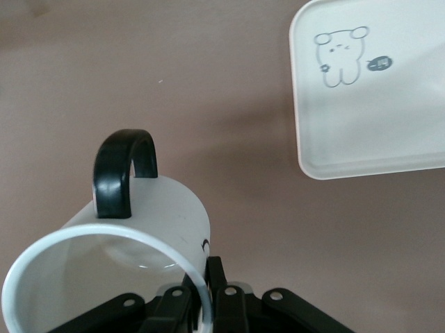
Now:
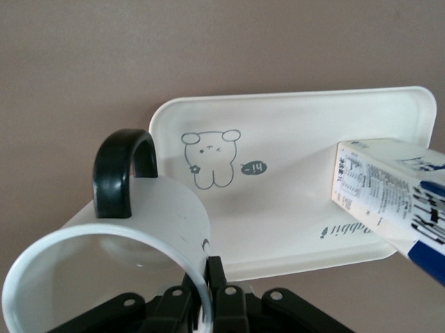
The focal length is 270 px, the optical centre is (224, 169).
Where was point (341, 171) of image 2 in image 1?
out of view
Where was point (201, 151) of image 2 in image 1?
[332, 50]
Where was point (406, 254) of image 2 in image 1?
out of view
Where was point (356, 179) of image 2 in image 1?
out of view
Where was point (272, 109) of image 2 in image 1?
[402, 1]
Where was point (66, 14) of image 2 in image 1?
out of view
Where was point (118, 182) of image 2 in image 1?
on the gripper
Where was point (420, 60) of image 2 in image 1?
out of view
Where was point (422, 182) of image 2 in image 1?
out of view
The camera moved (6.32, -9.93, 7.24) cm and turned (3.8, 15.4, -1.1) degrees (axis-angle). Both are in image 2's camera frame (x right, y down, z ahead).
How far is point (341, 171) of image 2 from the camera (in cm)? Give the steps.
In image 1: out of view, so can't triangulate
Estimated depth ≈ 29.8 cm
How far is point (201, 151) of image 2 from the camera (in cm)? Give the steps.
In image 1: (332, 50)
Lens distortion: small
With the camera's turn undone = (332, 50) rotated by (-3.8, -15.4, 1.1) degrees = (255, 79)
Shift in y = 79 - 151 = -72 px
Pixels from centre = 79 - 169 = -90 px
Depth = (focal length * move down - pixels from centre * move ahead) / shift = (270 * (-9.93) - (-90) * 7.24) / (-72) = (-2681.1 - (-651.6)) / (-72) = -2029.5 / (-72) = 28.2 cm
